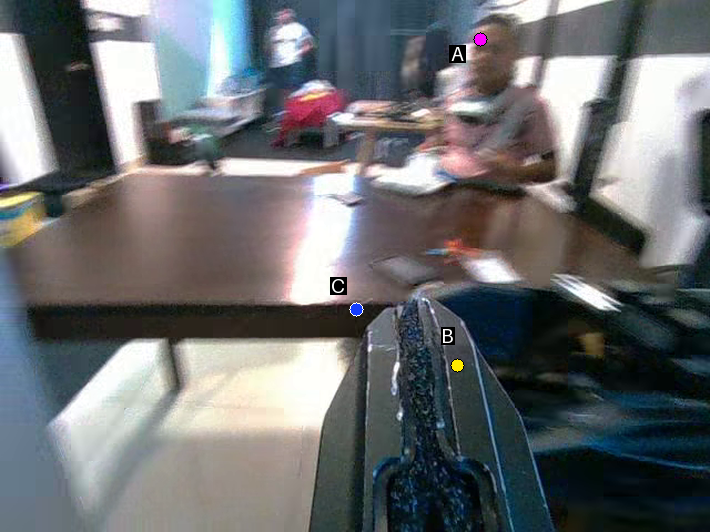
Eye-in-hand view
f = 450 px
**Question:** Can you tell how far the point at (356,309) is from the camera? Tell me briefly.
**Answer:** 54.9 cm or so.

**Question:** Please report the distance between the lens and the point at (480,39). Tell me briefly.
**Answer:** That's 123.6 cm.

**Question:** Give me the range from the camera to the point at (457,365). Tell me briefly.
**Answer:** 8.1 cm.

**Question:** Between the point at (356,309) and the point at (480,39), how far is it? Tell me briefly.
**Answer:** ~101.7 cm

